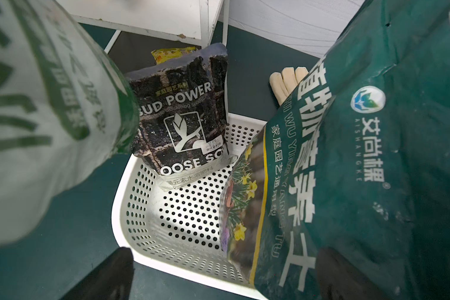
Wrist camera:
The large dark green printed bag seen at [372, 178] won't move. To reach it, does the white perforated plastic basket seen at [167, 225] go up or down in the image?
up

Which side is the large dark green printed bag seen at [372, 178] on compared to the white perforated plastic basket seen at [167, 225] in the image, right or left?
right

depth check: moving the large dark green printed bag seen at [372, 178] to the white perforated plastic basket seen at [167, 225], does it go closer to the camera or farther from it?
farther

